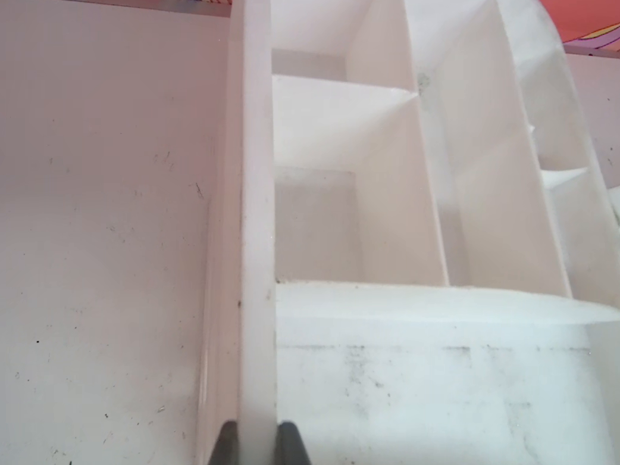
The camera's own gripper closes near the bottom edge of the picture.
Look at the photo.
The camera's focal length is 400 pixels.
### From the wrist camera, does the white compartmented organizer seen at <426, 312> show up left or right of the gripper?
Looks like right.

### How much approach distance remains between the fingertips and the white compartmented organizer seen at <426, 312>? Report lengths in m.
Approx. 0.056 m.

